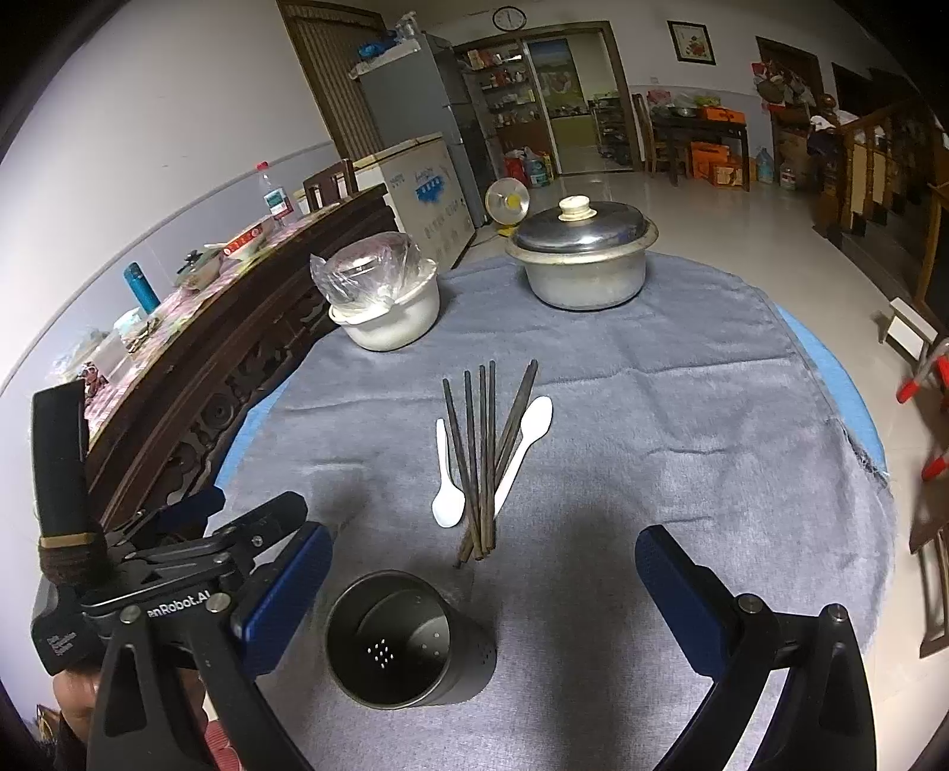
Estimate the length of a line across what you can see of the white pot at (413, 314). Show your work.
Real size ≈ 15.3 cm
Opposite edges: (347, 334), (439, 296)
Size in the image = √((439 - 347)² + (334 - 296)²) = 100 px
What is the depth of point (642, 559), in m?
0.105
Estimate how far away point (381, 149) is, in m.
2.243
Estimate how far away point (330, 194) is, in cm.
122.2
